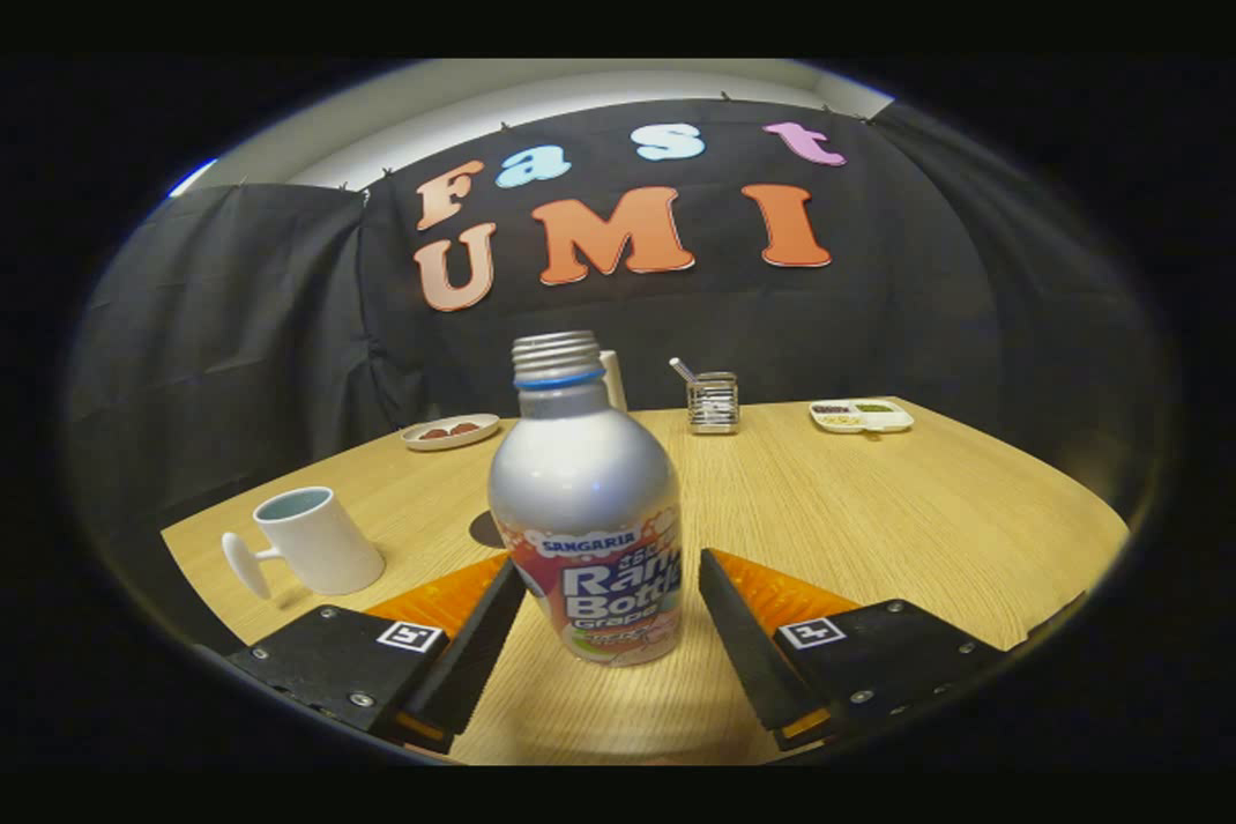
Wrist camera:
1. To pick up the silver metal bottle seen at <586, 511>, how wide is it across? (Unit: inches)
About 2.4 inches across.
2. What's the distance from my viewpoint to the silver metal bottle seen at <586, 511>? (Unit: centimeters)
Depth: 10.7 centimeters.
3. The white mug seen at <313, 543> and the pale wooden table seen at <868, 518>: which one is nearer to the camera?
The white mug is closer.
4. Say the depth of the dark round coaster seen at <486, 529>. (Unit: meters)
Around 0.340 meters.
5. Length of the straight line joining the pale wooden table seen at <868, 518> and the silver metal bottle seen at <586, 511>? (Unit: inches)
Roughly 10.7 inches.
